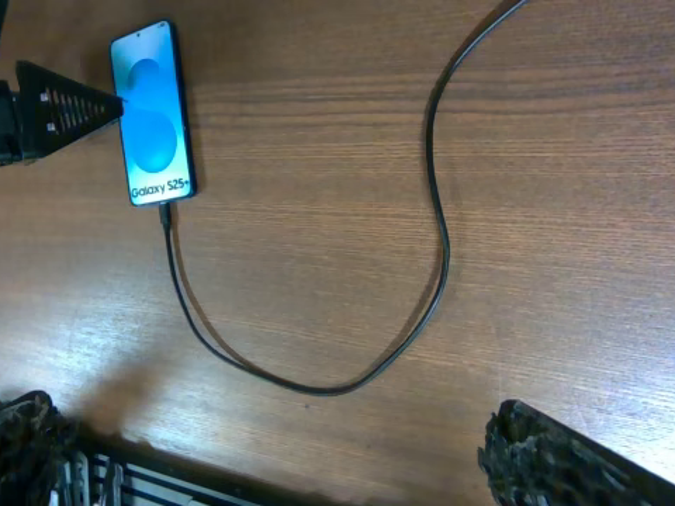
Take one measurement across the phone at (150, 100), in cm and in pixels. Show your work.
Physical size ≈ 15.8 cm
Edges: (141, 30), (164, 201)
Apparent size = sqrt((164 - 141)^2 + (201 - 30)^2) = 173 px
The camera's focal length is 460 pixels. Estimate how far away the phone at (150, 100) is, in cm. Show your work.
Depth = focal length * physical size / apparent size = 460 * 15.8 / 173 = 42.0 cm
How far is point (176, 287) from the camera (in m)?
0.434
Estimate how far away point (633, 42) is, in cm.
27.4
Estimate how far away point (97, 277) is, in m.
0.475
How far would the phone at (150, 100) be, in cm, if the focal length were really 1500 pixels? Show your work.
Depth = focal length * physical size / apparent size = 1500 * 15.8 / 173 = 137.0 cm
